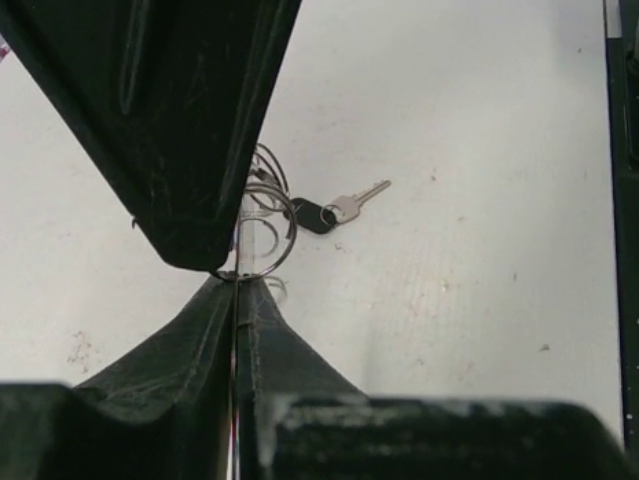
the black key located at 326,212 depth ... 451mm.
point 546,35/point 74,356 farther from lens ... Point 546,35.
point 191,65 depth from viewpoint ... 100mm.
